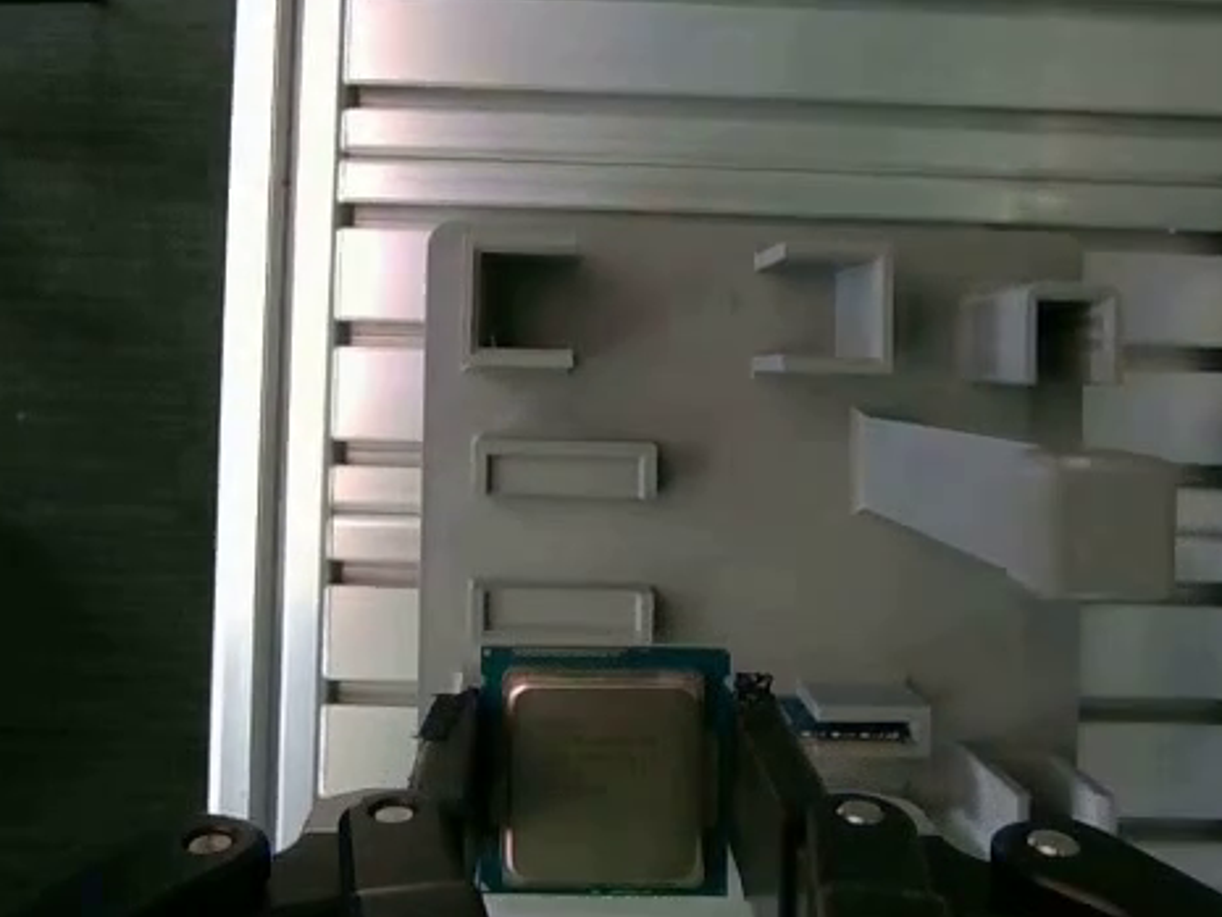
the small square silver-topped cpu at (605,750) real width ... 0.030 m
